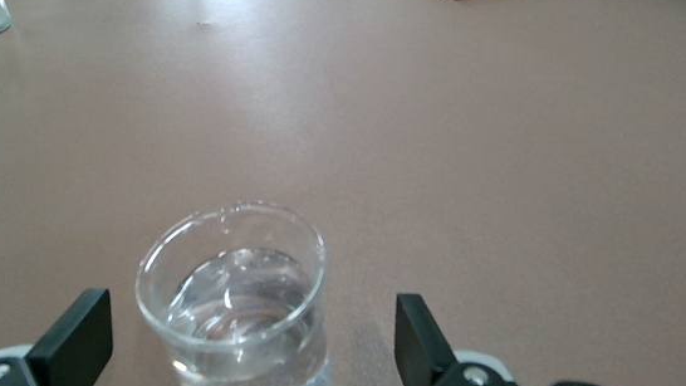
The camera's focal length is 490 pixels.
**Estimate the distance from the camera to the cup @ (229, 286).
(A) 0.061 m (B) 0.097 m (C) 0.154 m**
C

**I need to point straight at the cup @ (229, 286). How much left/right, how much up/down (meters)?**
left 0.008 m; up 0.010 m

